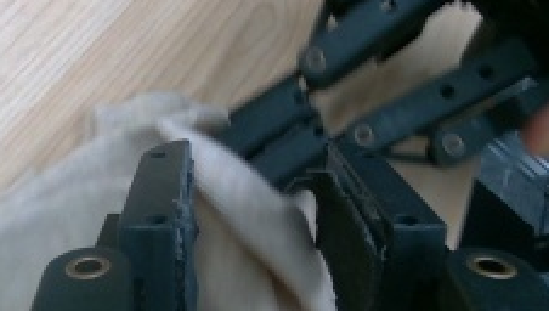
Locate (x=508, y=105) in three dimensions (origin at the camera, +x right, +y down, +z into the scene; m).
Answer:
(0.058, -0.012, 0.138)

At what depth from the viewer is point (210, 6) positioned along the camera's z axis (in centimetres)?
19.8

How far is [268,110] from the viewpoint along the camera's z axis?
0.15 meters

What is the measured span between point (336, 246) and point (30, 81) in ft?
0.35

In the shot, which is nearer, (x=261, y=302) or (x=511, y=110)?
(x=261, y=302)

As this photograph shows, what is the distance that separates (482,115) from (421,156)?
0.02 m

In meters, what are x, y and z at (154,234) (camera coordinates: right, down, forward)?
(-0.017, 0.011, 0.075)

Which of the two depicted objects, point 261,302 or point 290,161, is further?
point 290,161

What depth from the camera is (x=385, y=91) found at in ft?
0.75

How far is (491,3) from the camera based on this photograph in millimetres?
155

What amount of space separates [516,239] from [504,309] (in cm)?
31.8

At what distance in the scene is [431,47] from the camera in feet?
0.84

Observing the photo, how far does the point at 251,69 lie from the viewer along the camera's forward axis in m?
0.20

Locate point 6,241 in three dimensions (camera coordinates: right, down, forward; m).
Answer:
(-0.065, 0.021, 0.121)

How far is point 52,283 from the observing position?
0.07 metres

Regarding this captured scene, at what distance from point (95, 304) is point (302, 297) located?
5.7 cm

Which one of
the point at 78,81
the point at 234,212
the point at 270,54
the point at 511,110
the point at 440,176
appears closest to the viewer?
the point at 234,212

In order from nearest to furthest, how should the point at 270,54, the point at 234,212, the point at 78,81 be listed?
1. the point at 234,212
2. the point at 78,81
3. the point at 270,54

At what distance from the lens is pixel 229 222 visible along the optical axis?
0.365 ft

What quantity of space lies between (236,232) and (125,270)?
0.04 m

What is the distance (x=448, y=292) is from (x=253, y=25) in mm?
152

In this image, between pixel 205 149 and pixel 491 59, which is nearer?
pixel 205 149

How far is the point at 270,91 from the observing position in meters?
0.15
